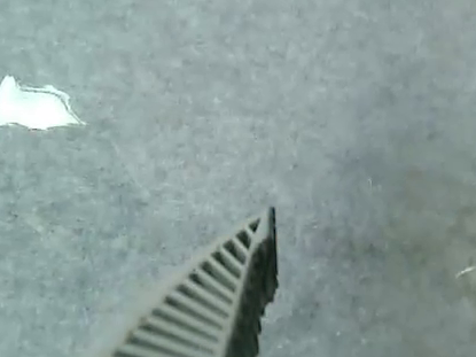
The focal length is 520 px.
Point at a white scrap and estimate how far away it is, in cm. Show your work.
Location: (30, 105)
Edge pixels: (34, 129), (37, 88)
Apparent span = √((37 - 34)² + (129 - 88)²) = 41 px
Actual span ≈ 2.3 cm
Depth = focal length · actual span / apparent span = 520 · 2.3 / 41 = 29.2 cm
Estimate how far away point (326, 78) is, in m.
0.301
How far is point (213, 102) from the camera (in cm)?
28.7
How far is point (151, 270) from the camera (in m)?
0.256
